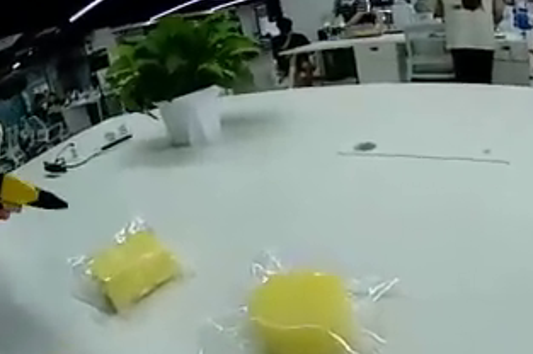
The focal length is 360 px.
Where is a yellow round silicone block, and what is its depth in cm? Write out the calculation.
Pixel: (298, 310)
Edges: (254, 330), (352, 308)
Apparent span = √((352 − 254)² + (330 − 308)²) = 100 px
True span ≈ 7.6 cm
Distance = focal length × true span ÷ apparent span = 360 × 7.6 ÷ 100 = 27.4 cm
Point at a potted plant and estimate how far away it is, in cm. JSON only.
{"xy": [177, 63], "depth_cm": 68.9}
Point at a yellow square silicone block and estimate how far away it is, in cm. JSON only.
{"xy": [137, 266], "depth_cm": 35.5}
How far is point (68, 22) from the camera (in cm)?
479.9
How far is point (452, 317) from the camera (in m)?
0.266
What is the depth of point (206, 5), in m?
5.408
